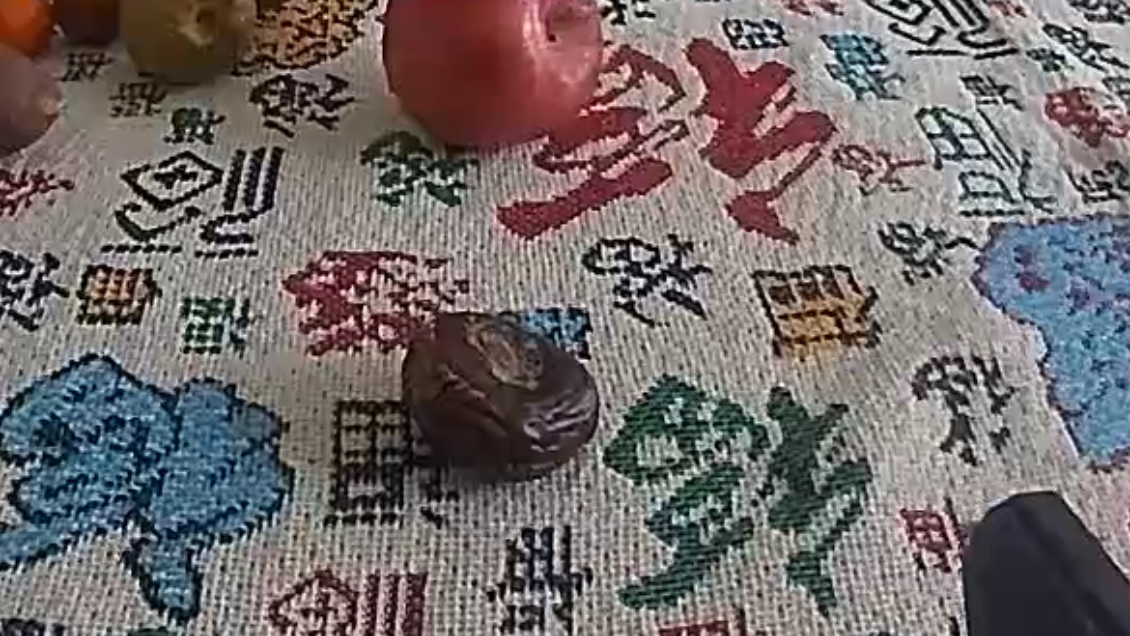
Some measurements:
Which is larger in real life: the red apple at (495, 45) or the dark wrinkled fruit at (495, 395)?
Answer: red apple
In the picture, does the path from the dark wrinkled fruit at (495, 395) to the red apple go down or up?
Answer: up
